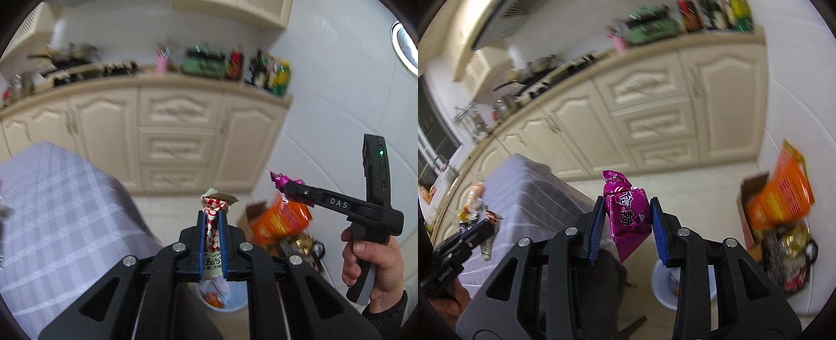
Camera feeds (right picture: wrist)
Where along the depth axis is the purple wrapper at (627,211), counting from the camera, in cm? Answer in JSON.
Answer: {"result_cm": 11.2}
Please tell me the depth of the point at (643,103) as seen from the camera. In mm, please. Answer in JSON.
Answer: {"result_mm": 713}
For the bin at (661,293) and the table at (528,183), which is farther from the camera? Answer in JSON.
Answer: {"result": "bin"}
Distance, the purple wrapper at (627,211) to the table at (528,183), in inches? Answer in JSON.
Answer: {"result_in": 11.5}
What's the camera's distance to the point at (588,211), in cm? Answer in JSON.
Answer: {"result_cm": 42.7}
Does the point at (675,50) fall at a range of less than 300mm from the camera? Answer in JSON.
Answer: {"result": false}
